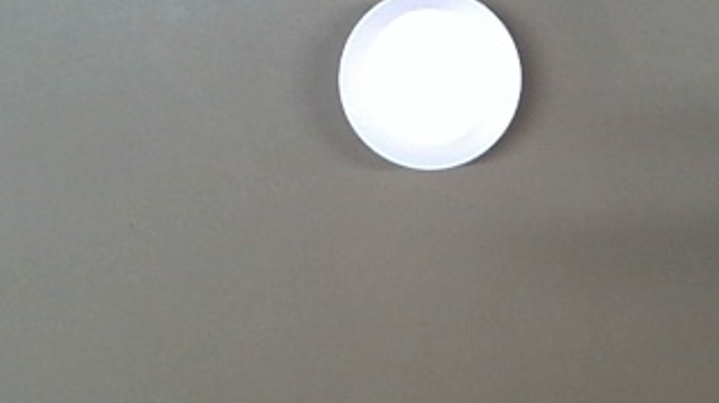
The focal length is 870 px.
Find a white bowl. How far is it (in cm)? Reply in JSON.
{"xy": [431, 70], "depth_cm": 60.6}
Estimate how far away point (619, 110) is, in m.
0.609
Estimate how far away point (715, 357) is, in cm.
62.7
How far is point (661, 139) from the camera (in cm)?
61.1
